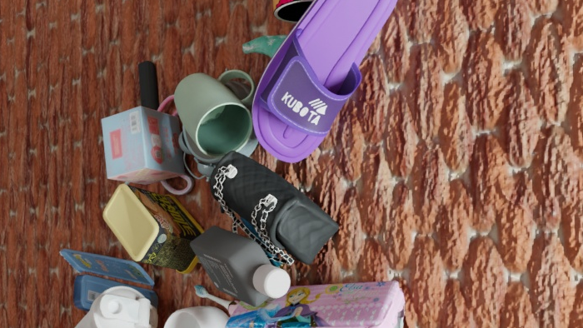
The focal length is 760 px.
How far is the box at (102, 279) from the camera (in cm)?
126.2
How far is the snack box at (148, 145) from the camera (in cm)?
113.5
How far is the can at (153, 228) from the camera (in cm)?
112.8
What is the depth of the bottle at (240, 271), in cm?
98.1
